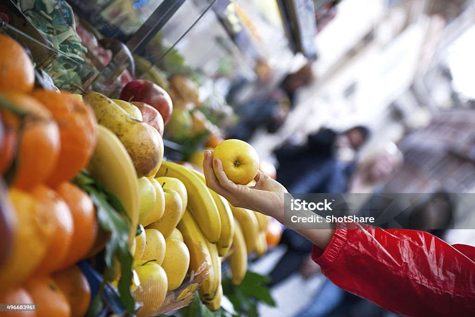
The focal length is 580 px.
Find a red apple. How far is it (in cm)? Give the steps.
Pixel: (149, 96)
Edges: (125, 84), (172, 109)
Size in the image = √((172 - 125)² + (109 - 84)²) = 53 px
True size ≈ 8.3 cm
Distance = focal length × true size / size in the image = 580 × 8.3 / 53 = 90.8 cm
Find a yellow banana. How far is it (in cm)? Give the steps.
Pixel: (116, 173)
Edges: (98, 126), (131, 245)
Size in the image = √((131 - 98)² + (245 - 126)²) = 123 px
True size ≈ 13.4 cm
Distance = focal length × true size / size in the image = 580 × 13.4 / 123 = 63.2 cm
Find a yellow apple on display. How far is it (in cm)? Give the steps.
Pixel: (176, 262)
Edges: (175, 289), (176, 240)
Size in the image = √((176 - 175)² + (289 - 240)²) = 49 px
True size ≈ 6.6 cm
Distance = focal length × true size / size in the image = 580 × 6.6 / 49 = 78.1 cm
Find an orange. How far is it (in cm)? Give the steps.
Pixel: (70, 133)
Edges: (65, 93), (75, 175)
Size in the image = √((75 - 65)² + (175 - 93)²) = 83 px
True size ≈ 7.9 cm
Distance = focal length × true size / size in the image = 580 × 7.9 / 83 = 55.2 cm
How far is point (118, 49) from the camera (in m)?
0.983
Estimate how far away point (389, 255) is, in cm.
87.2
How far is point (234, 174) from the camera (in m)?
0.836
